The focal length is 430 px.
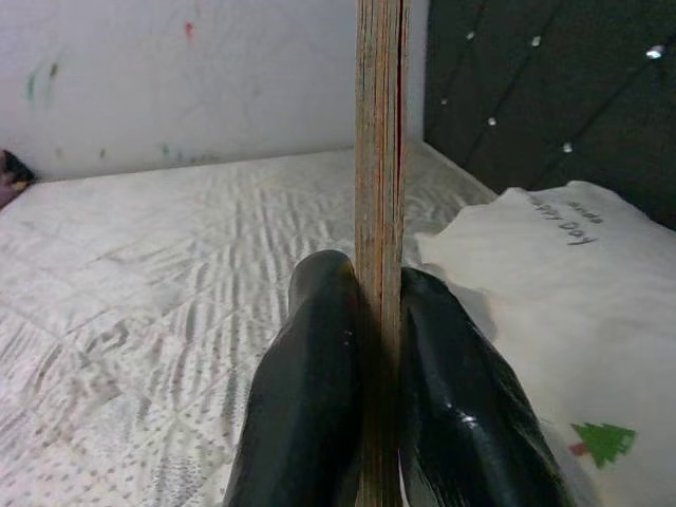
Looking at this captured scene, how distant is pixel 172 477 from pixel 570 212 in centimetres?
61.4

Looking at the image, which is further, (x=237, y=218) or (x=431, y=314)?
(x=237, y=218)

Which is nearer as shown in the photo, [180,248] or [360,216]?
[360,216]

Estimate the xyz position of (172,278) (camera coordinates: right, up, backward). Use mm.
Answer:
(-316, -51, -818)

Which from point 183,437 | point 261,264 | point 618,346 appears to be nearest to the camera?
point 618,346

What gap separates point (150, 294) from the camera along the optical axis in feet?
2.551

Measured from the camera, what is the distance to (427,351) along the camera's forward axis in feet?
0.218

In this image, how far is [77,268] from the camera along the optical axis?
0.868m

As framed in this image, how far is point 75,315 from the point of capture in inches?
28.94

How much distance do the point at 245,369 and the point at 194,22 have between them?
3.414 ft

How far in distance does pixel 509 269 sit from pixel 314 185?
2.305 feet

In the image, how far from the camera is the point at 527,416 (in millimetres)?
61

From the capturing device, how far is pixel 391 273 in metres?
0.081

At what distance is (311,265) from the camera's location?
88 mm

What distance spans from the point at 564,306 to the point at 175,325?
566mm

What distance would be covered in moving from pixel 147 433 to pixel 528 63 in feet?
3.075

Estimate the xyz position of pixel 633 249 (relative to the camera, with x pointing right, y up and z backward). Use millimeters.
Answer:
(353, 2, -510)

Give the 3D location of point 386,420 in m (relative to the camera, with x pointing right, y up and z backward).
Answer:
(0.009, -0.032, -0.082)

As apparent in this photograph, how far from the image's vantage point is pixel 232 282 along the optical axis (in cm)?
79.4

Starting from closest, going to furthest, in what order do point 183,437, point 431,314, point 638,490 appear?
point 431,314
point 638,490
point 183,437

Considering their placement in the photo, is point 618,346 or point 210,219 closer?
point 618,346

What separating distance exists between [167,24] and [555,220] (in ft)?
3.754

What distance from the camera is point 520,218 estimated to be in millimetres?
644
